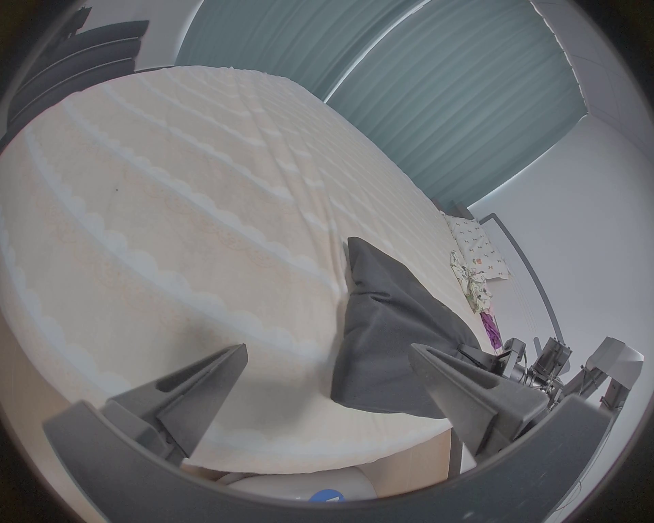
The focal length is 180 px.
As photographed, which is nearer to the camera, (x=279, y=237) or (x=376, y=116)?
(x=279, y=237)

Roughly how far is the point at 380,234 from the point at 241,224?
0.833ft

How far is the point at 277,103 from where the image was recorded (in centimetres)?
38.7

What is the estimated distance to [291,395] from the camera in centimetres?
10.8

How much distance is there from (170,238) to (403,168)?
181.6 cm

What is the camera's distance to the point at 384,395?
13.4 cm

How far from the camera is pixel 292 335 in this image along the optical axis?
0.438 ft

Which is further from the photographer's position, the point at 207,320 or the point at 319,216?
the point at 319,216

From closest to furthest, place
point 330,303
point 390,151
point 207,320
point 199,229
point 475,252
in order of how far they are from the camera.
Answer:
point 207,320 < point 199,229 < point 330,303 < point 475,252 < point 390,151

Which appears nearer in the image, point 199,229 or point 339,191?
point 199,229

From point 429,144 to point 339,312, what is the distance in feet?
5.794

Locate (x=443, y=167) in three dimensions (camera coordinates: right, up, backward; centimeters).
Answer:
(112.5, 89.8, -136.9)

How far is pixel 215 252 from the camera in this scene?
0.125 m

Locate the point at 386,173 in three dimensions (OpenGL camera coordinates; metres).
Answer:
(0.262, 0.382, -0.693)

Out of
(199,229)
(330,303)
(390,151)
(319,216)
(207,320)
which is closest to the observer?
(207,320)

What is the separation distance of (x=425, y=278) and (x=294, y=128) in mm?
460

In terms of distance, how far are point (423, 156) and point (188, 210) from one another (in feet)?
5.987

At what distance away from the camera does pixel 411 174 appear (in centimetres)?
149.7

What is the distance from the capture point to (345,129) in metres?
0.709

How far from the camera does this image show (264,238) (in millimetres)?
162

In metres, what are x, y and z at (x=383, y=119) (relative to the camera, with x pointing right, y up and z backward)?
(0.478, 1.167, -1.163)

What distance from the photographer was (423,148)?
127.7 centimetres

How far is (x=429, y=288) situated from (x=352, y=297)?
0.941 ft
